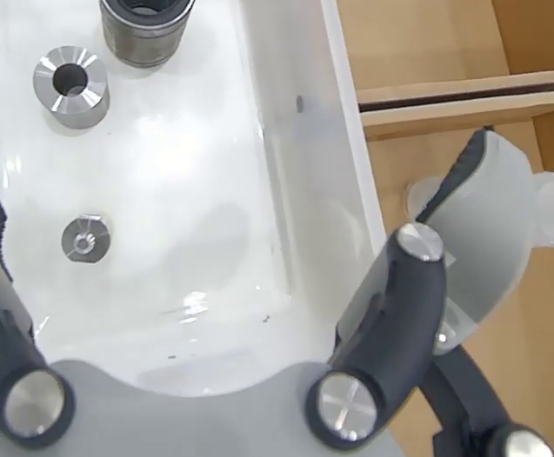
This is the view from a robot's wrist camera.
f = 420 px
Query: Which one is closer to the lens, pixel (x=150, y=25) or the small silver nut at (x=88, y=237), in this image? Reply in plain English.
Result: The closer one is pixel (x=150, y=25).
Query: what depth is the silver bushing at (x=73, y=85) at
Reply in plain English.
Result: Approximately 20.2 centimeters.
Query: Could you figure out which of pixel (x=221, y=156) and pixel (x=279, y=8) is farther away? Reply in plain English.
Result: My answer is pixel (x=221, y=156).
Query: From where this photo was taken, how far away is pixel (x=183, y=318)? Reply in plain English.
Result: That's 27.5 centimeters.
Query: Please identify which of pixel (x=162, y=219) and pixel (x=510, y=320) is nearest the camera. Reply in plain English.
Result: Pixel (x=162, y=219), I think.
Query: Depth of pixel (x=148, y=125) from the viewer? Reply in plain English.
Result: The camera is 25.4 centimeters from pixel (x=148, y=125).
